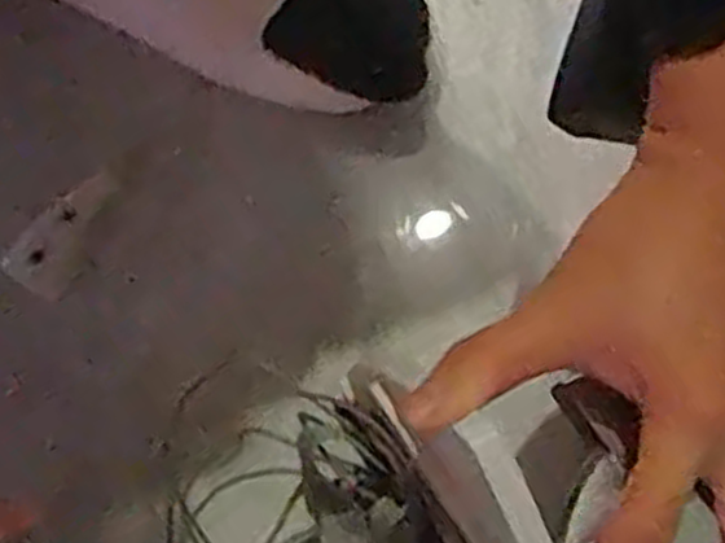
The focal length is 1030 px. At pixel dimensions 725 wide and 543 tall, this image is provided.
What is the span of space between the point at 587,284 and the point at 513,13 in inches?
11.02

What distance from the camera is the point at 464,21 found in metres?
0.52

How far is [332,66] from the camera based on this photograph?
47.3 cm

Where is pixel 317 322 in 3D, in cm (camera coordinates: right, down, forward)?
(-2.0, 2.3, 45.9)

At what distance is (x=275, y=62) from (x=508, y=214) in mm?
126

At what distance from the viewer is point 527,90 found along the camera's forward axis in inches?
19.68

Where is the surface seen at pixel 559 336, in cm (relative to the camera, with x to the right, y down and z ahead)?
(5.3, 1.7, 27.4)

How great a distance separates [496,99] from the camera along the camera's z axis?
496 mm

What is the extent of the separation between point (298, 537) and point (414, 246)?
139 mm

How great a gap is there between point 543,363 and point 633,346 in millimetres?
25

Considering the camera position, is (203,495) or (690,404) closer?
(690,404)

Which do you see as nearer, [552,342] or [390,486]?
[552,342]

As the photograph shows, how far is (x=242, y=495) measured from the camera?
0.40m

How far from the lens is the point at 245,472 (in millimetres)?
408

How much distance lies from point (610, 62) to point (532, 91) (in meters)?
0.17

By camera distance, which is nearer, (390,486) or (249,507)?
(390,486)

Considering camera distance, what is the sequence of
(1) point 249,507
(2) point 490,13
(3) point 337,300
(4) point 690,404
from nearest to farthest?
(4) point 690,404, (1) point 249,507, (3) point 337,300, (2) point 490,13

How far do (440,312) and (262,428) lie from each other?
9.3cm

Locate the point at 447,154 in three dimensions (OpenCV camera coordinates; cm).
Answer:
(4.0, -5.3, 47.7)

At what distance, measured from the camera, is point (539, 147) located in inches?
19.08

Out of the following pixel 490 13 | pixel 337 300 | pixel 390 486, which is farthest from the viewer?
pixel 490 13

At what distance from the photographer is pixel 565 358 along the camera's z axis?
0.27 metres

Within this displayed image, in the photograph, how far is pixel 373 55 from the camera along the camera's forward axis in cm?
47.5
